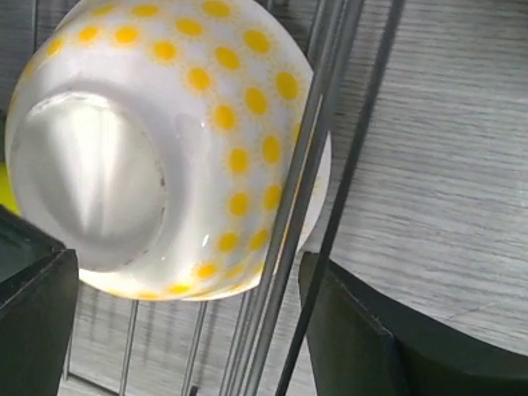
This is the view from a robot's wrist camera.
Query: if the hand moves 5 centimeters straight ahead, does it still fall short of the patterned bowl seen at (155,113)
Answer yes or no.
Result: No
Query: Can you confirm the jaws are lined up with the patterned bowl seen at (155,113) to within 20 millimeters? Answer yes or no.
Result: No
